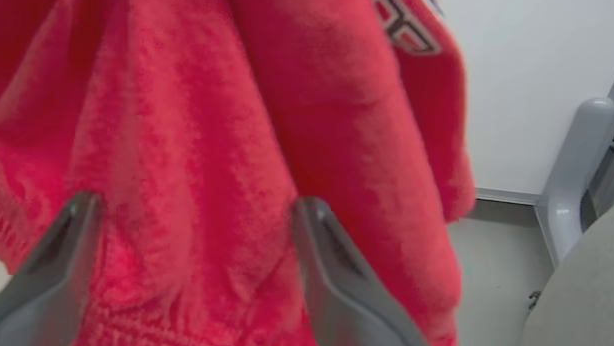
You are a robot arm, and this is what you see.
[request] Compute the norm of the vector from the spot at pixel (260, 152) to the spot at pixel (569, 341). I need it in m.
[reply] 0.414 meters.
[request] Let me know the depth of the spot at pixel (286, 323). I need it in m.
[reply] 0.116 meters.
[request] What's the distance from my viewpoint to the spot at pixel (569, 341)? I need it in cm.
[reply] 43.2 centimeters.
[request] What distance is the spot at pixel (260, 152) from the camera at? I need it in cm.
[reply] 10.8 centimeters.
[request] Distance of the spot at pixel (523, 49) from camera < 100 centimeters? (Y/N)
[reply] Y.
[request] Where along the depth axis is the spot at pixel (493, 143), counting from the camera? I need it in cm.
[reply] 72.9 centimeters.
